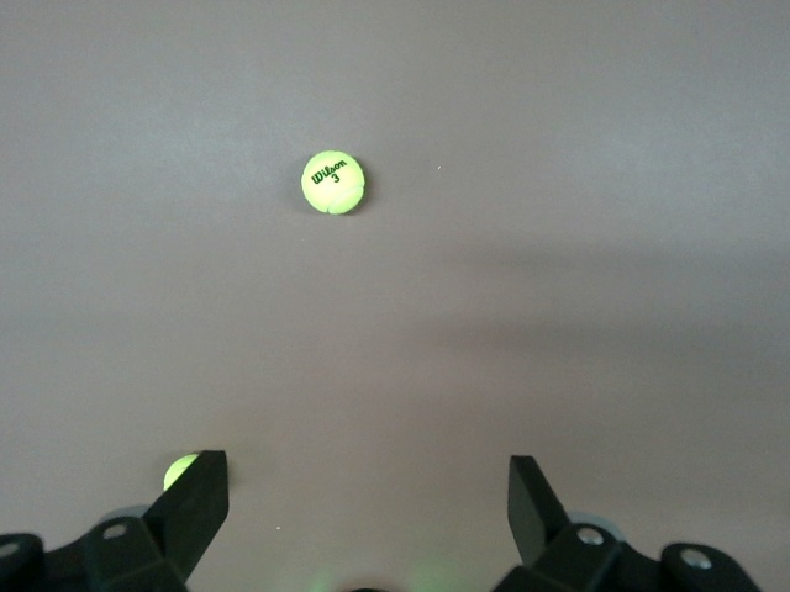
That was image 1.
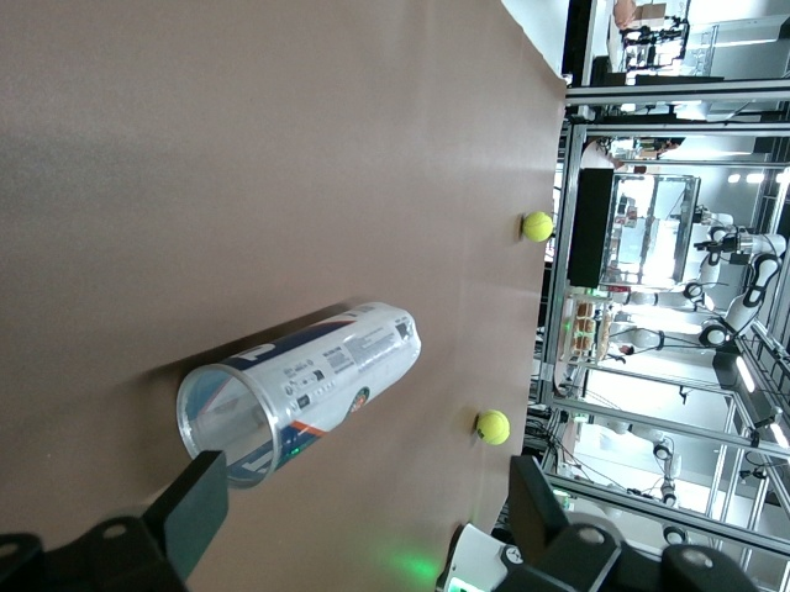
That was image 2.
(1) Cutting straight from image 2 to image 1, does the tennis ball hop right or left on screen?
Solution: Left
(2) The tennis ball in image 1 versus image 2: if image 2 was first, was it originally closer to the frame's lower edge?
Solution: Yes
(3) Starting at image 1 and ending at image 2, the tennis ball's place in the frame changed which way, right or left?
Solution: Right
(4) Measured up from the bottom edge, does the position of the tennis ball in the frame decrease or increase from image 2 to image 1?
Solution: Increase
